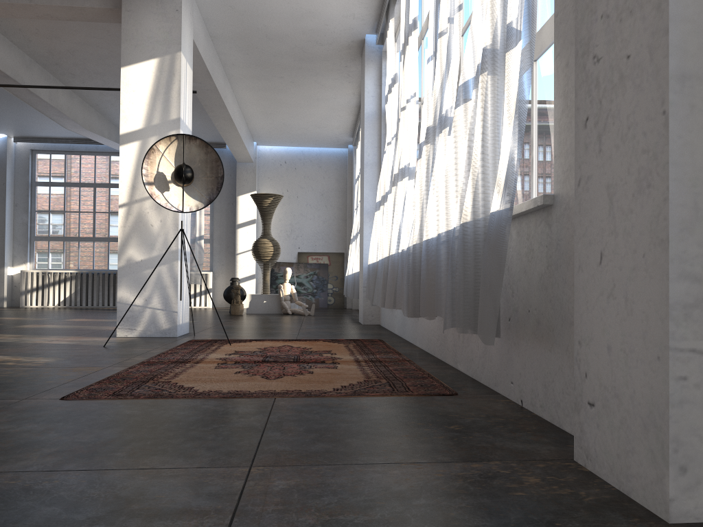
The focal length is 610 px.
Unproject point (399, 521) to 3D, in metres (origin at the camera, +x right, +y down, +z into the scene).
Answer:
(0.05, 0.53, 1.31)

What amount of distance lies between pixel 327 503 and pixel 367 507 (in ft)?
0.32

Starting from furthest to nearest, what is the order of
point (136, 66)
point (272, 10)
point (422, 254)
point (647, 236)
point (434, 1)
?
1. point (272, 10)
2. point (136, 66)
3. point (434, 1)
4. point (422, 254)
5. point (647, 236)

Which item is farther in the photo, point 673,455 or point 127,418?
point 127,418

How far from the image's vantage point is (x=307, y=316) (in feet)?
34.5

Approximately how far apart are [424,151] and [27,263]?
529 inches

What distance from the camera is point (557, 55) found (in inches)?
89.3

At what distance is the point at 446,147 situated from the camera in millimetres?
4018

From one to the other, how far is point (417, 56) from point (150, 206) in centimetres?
299

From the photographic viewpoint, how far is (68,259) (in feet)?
47.5

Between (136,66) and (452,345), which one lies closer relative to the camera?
(452,345)

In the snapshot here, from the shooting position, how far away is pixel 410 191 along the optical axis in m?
5.70

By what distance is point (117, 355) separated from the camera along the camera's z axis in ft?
14.6

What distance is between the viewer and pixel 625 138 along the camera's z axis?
4.97 ft

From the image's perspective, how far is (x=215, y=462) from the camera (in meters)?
1.74

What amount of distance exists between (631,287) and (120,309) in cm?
556

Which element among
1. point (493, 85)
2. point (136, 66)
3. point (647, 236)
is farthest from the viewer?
point (136, 66)

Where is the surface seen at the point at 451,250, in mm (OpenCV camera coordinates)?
(356, -125, 2927)

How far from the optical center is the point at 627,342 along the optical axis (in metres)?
1.50

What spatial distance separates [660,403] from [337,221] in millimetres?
14030

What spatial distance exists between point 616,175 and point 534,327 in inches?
40.6

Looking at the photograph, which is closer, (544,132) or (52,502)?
(52,502)

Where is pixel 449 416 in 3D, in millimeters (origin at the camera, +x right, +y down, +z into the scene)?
(283, 551, 2388)
